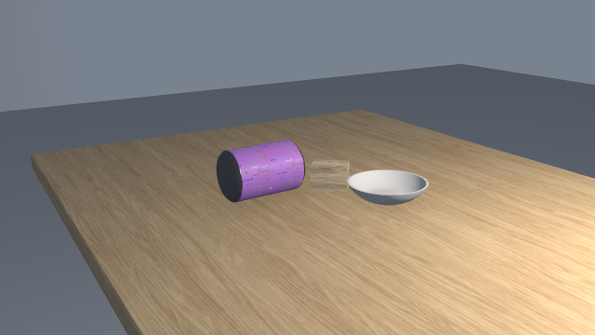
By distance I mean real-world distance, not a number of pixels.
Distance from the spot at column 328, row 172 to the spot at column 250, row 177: 126 mm
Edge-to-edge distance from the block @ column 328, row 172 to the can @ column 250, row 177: 13 mm
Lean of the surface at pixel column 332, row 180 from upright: 0°
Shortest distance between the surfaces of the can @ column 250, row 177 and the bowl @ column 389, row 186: 62 mm
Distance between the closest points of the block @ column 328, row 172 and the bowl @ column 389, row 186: 6 mm
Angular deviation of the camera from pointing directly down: 73°
